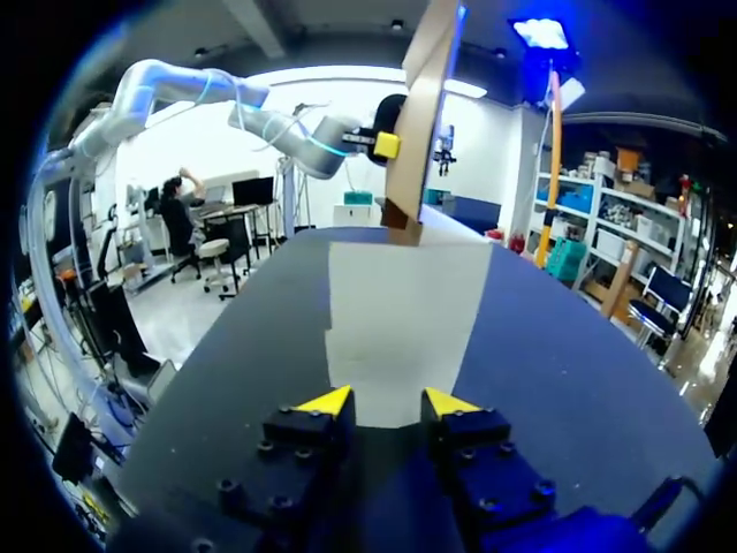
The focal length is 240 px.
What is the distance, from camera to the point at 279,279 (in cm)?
38.3

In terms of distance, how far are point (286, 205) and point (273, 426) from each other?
1921mm

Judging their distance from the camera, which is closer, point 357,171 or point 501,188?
point 357,171

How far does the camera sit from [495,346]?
0.264 m

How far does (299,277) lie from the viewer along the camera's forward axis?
1.304 ft

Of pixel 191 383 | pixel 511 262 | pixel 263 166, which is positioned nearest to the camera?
pixel 191 383

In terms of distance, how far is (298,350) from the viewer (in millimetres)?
232

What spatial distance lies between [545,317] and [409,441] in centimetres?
31.8

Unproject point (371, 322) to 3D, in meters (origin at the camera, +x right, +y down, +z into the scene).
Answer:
(-0.007, 0.013, 0.119)

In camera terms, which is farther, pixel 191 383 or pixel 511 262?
pixel 511 262

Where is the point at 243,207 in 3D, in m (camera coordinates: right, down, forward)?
(-1.067, -0.661, 1.499)

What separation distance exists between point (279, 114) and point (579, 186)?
3.251 metres

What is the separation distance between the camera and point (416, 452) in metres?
0.144

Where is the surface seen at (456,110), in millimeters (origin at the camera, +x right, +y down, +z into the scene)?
(992, -2598, 2525)

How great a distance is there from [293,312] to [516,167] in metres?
3.717

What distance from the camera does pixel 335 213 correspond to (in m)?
2.762

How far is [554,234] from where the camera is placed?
2380mm

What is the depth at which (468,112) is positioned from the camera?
254.2 centimetres

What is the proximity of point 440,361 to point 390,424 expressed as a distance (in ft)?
0.220

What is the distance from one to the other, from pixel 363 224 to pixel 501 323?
2.726 metres

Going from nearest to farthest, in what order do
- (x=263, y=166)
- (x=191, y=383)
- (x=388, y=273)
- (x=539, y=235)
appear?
(x=388, y=273), (x=191, y=383), (x=263, y=166), (x=539, y=235)

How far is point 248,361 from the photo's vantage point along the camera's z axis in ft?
0.678
